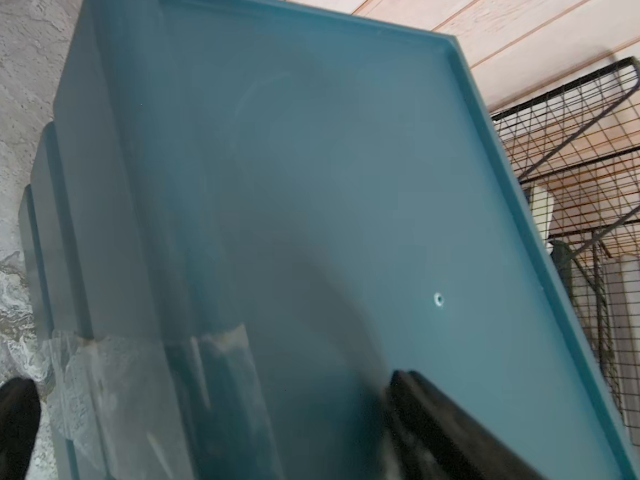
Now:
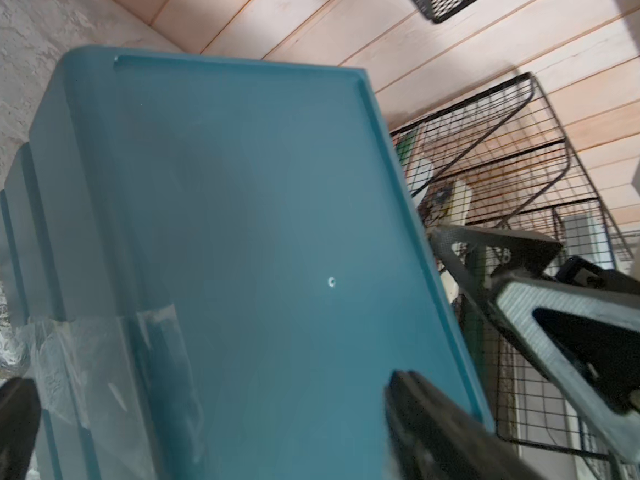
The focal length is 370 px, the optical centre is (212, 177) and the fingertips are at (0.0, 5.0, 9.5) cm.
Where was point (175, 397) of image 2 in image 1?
[250, 472]
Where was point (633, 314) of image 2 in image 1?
out of view
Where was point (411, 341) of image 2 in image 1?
[539, 384]
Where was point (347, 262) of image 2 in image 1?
[452, 276]
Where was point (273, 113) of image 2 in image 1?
[355, 80]
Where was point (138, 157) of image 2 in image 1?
[190, 118]
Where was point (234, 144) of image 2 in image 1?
[310, 113]
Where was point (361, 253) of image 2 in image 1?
[470, 264]
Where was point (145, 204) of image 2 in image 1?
[200, 180]
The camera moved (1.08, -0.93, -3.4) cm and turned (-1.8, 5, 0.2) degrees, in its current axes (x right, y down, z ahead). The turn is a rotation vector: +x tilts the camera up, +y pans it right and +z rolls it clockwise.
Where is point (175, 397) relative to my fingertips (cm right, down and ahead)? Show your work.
Same point in image 1: (250, 472)
Lens distortion: small
Corrected for the turn = (250, 472) rotated by (1.8, -5, -0.2) degrees = (218, 452)
Disparity in y = 452 - 397 = 55 px
Pixels from centre = 452 - 177 = 275 px
Depth = (focal length · move down - pixels from centre · move ahead) / disparity = (370 · (-0.93) - 275 · (-3.4)) / 55 = (-344.1 - (-935)) / 55 = 590.9 / 55 = 10.7 cm
Right of the camera ≈ -1.1 cm
Down from the camera ≈ 5.9 cm
From the fingertips = (right, down, depth) - fingertips = (-1.1, 5.9, 10.7) - (0.0, 5.0, 9.5) = (-1.1, 0.9, 1.2) cm
Between the fingers? maybe
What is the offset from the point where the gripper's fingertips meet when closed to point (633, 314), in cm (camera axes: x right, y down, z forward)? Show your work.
Same point in image 1: out of view, so can't triangulate
Depth ≈ 14.0 cm
Right of the camera ≈ 16.0 cm
Down from the camera ≈ 4.8 cm
From the fingertips = (right, down, depth) - fingertips = (16.0, 4.8, 14.0) - (0.0, 5.0, 9.5) = (16.0, -0.2, 4.5) cm
Between the fingers? no
